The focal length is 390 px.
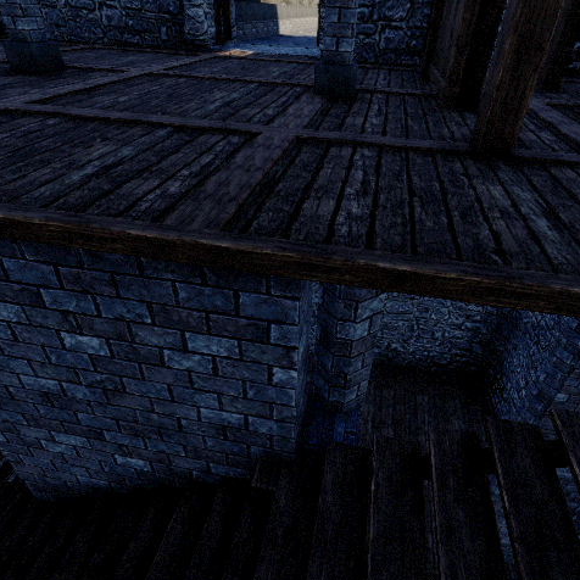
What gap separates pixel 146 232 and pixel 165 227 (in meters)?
0.10

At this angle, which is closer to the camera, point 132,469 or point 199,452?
point 199,452

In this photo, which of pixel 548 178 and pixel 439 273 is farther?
pixel 548 178

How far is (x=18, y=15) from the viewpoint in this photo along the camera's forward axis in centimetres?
575

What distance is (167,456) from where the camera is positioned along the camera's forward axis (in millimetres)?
3451

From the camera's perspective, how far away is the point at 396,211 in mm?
2374

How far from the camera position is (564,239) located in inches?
83.5

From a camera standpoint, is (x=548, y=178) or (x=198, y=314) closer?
(x=198, y=314)

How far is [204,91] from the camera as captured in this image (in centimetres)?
538

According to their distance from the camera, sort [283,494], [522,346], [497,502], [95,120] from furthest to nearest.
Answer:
[522,346] → [497,502] → [95,120] → [283,494]

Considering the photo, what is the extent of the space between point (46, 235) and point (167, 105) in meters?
3.07

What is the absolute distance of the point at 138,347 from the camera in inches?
105

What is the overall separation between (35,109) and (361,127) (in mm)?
3330

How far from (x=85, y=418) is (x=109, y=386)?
1.96ft

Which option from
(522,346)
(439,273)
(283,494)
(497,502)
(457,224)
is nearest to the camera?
(439,273)

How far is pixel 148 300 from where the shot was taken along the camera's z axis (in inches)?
94.4

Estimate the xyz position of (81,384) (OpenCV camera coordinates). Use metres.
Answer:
(-1.60, 0.73, 3.08)

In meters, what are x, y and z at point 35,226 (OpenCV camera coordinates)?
(-1.34, -0.34, 2.14)

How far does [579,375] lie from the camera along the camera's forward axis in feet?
18.9

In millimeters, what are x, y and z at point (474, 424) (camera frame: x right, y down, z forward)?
(6163, 4485, 12632)

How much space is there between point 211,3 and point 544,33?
950 centimetres

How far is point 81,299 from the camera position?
2521 mm

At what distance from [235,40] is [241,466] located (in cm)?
1212
